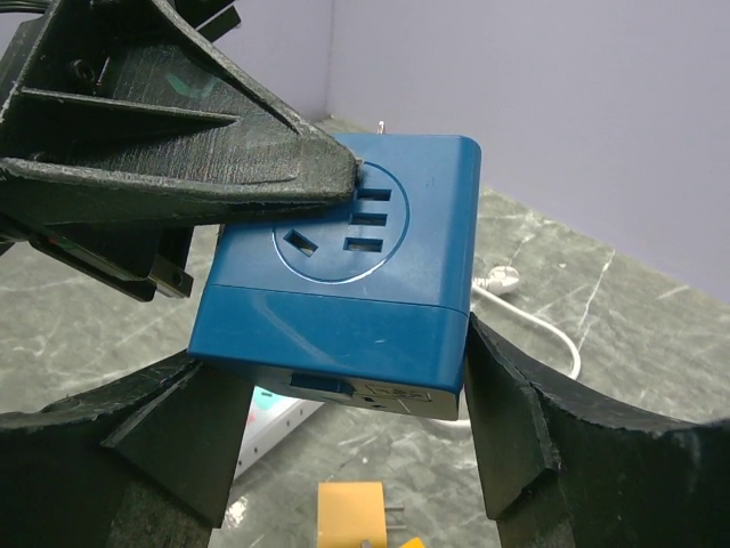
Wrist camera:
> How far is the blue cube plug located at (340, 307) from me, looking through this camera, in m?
approximately 0.093 metres
